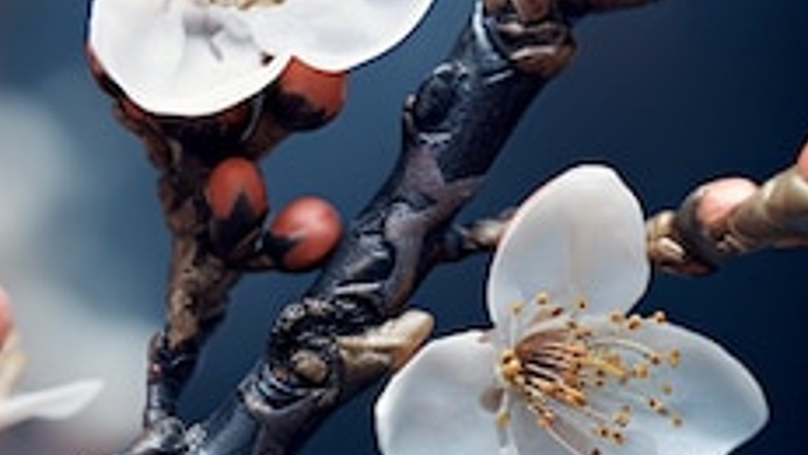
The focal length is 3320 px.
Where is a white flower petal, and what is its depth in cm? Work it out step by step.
Pixel: (180, 50)
Endpoints: (92, 22), (274, 78)
Apparent size = √((274 − 92)² + (78 − 22)²) = 190 px
Real size ≈ 1.1 cm
Distance = focal length × real size ÷ apparent size = 3320 × 1.1 ÷ 190 = 19.2 cm
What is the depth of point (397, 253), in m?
0.20
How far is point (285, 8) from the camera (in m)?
0.20
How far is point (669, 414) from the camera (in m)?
0.21
